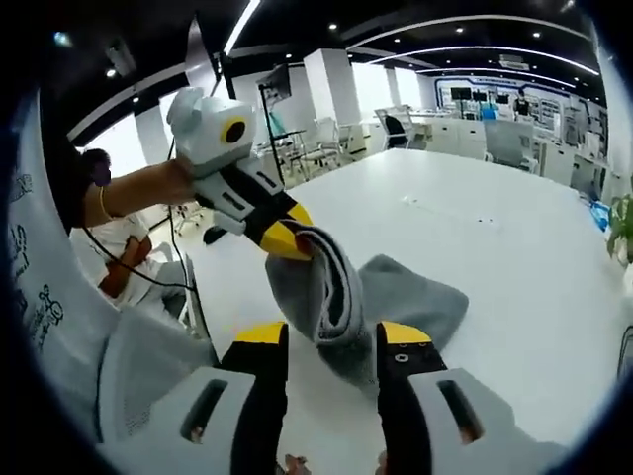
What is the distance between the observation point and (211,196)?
0.167 metres

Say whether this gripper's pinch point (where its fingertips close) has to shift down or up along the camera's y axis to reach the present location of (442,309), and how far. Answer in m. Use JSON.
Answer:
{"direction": "down", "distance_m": 0.059}

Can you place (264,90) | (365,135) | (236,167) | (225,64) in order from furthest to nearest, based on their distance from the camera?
(365,135)
(264,90)
(225,64)
(236,167)

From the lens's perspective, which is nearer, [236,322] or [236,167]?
[236,167]

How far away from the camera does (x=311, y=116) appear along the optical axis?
15.312 feet

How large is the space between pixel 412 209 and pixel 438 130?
2.554 m

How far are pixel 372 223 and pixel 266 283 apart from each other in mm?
281

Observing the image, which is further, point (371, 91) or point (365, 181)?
point (371, 91)

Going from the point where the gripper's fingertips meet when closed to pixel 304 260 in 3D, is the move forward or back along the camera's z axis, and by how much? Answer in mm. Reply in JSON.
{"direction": "forward", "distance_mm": 74}

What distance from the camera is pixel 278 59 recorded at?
3.655m

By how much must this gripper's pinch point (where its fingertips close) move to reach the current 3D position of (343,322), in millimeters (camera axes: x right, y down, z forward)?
(0, 8, 8)

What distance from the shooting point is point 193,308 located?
389 millimetres

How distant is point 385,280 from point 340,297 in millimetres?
203

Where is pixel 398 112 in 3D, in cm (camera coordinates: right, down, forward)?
(98.8, -164.3, 244.5)

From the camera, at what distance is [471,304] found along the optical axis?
0.811 ft

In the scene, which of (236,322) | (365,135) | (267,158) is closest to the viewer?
(236,322)

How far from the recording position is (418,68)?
5.089 metres

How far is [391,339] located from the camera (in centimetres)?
8.1

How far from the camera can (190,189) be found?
17.7cm

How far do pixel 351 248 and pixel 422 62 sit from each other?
24.786 feet

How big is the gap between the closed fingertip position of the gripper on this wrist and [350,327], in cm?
1.2

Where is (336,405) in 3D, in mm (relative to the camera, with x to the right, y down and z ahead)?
(12, 203, 180)

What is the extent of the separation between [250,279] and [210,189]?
0.930 ft

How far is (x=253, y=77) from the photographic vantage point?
12.487 feet

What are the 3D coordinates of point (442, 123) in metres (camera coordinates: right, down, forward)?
(1.542, -1.434, 2.205)

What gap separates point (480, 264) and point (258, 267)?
17.80 inches

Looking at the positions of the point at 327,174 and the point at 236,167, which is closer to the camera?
the point at 236,167
